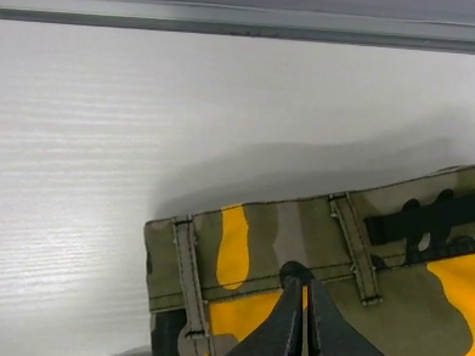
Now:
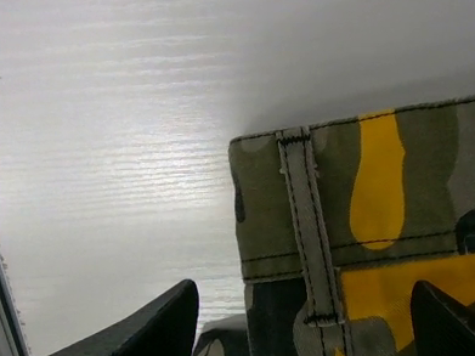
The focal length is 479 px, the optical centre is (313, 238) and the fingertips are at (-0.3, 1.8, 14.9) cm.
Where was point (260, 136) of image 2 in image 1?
[163, 220]
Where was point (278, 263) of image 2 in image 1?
[171, 299]
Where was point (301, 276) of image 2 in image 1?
[184, 307]
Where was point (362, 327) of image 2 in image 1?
[221, 340]
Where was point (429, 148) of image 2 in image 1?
[262, 226]
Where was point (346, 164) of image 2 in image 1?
[214, 236]
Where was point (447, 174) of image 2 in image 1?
[273, 241]
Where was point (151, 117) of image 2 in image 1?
[85, 208]
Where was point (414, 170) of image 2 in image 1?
[254, 238]
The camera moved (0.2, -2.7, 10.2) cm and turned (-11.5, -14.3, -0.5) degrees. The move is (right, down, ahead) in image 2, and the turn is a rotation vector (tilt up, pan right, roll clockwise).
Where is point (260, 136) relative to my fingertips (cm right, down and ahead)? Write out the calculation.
Same point in image 1: (163, 220)
Lens distortion: small
Without the rotation = (163, 220) rotated by (11.5, 14.3, 0.5) degrees = (286, 123)
Shift in x = 286 - 260 = 26 px
Pixels from centre = 286 - 313 = -27 px
Depth = (focal length * move right - pixels from centre * move ahead) / shift = (479 * 0.2 - (-27) * 10.2) / 26 = (95.8 - (-275.4)) / 26 = 371.2 / 26 = 14.3 cm
Right of the camera = (x - centre x) * depth / focal length = (260 - 313) * 14.3 / 479 = -1.6 cm
Down from the camera = (y - centre y) * depth / focal length = (136 - 238) * 14.3 / 479 = -3.0 cm
From the fingertips = (right, down, depth) - fingertips = (-1.6, -3.0, 14.3) - (-0.3, 1.8, 14.9) = (-1.3, -4.8, -0.6) cm
Between the fingers? no
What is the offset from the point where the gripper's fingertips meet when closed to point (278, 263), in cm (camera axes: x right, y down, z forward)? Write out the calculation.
Same point in image 1: (171, 299)
Lens distortion: small
Without the rotation = (171, 299) rotated by (11.5, 14.3, 0.5) degrees = (295, 201)
Shift in y = 201 - 263 = -62 px
Pixels from centre = 201 - 238 = -37 px
Depth = (focal length * move down - pixels from centre * move ahead) / shift = (479 * (-2.7) - (-37) * 10.2) / (-62) = (-1293.3 - (-377.4)) / (-62) = -915.9 / (-62) = 14.8 cm
Right of the camera = (x - centre x) * depth / focal length = (278 - 313) * 14.8 / 479 = -1.1 cm
Down from the camera = (y - centre y) * depth / focal length = (263 - 238) * 14.8 / 479 = 0.8 cm
From the fingertips = (right, down, depth) - fingertips = (-1.1, 0.8, 14.8) - (-0.3, 1.8, 14.9) = (-0.8, -1.0, -0.1) cm
Between the fingers? maybe
